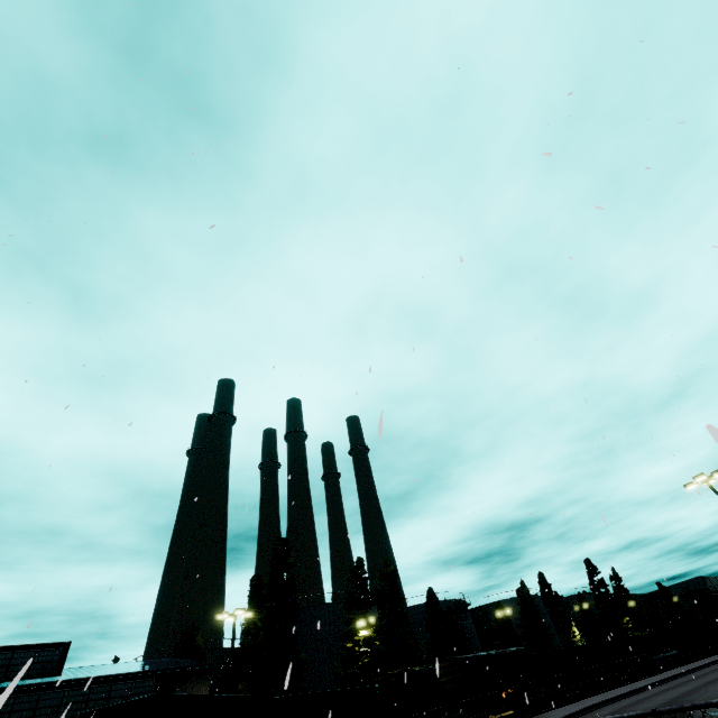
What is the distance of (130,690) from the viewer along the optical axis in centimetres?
2497

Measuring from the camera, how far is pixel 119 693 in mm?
24578

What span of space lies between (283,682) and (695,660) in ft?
223

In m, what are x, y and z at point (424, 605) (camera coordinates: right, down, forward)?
(10.16, 38.11, 55.56)

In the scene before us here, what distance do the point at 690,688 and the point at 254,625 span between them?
35785mm

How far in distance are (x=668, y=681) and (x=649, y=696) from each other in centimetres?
1267

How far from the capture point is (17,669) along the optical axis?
24.6m

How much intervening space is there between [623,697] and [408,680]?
19.2 metres

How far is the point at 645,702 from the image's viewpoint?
85.1 feet

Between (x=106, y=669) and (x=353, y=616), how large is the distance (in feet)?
72.2

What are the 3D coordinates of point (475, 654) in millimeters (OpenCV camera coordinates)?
(11017, 28048, 34062)

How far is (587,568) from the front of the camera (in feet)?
258

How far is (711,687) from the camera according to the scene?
83.1 ft

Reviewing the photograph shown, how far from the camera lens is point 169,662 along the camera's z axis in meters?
31.1

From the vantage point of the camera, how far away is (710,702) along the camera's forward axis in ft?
9.22

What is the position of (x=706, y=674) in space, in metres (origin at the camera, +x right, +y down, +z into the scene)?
(33.76, 30.71, 34.91)

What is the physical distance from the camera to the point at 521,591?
201 feet
